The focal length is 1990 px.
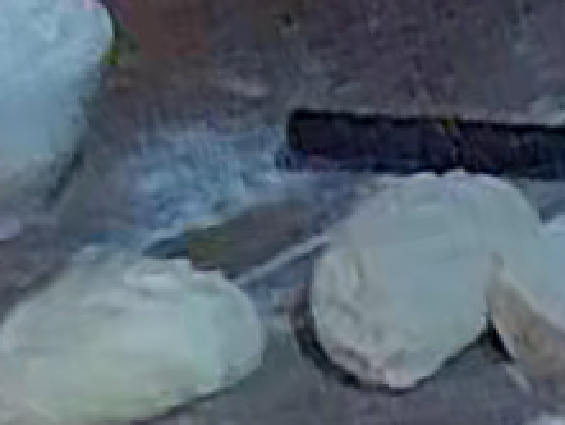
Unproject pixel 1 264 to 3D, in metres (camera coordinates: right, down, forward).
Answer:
(-0.121, 0.022, 0.855)

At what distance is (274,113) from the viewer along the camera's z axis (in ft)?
3.138

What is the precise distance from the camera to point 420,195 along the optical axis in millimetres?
786

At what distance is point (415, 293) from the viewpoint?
0.734 meters

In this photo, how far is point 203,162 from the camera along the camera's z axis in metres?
0.899

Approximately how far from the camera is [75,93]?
0.880 m

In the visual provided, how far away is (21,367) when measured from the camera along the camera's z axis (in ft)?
2.372

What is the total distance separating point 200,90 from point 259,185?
0.084 meters

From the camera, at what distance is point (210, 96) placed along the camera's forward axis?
3.125ft

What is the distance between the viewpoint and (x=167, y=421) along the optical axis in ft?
2.395

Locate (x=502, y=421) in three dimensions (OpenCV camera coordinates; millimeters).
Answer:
(79, 75, 718)

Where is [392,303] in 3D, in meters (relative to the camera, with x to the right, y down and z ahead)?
(0.040, 0.033, 0.734)

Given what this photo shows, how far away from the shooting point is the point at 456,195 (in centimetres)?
77.3
